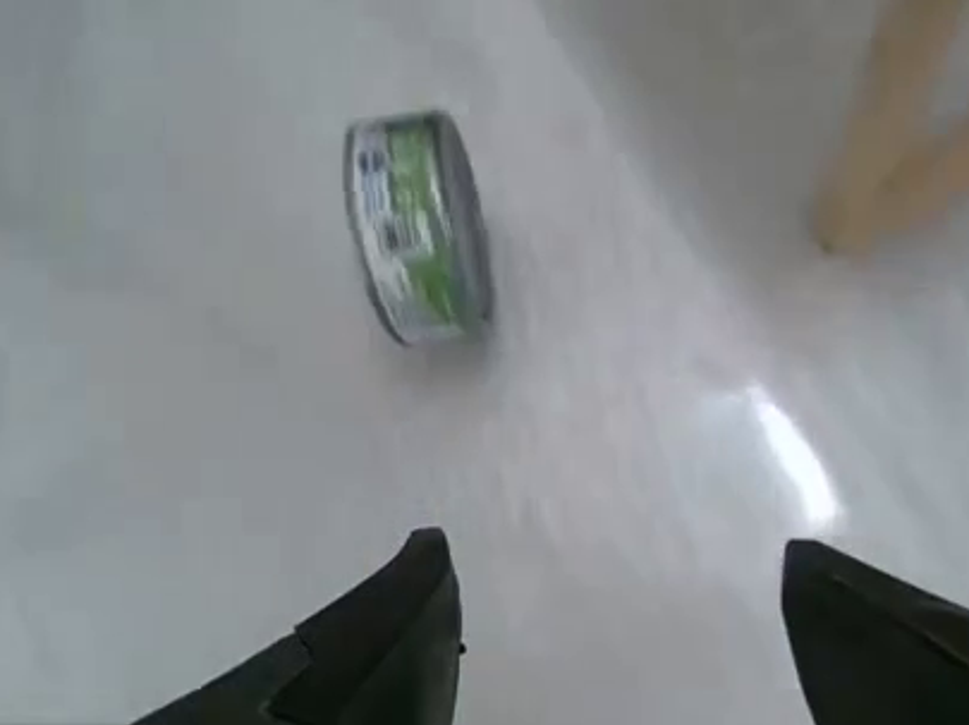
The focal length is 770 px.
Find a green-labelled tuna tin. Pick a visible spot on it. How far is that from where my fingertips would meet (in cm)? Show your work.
Where the fingertips would meet: at (632, 566), depth ≈ 10.9 cm
Green-labelled tuna tin: at (410, 187), depth ≈ 25.4 cm
Forward = object depth - fingertip depth = 25.4 - 10.9 = 14.5 cm
Right of the fingertips ≈ -5.9 cm
Down from the fingertips ≈ -10.0 cm
Straight-line distance = √(forward² + right² + down²) = √(14.5² + (-5.9)² + (-10.0)²) = 18.6 cm
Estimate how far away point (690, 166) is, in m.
0.33
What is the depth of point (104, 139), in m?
0.36
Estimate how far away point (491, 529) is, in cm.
31.0
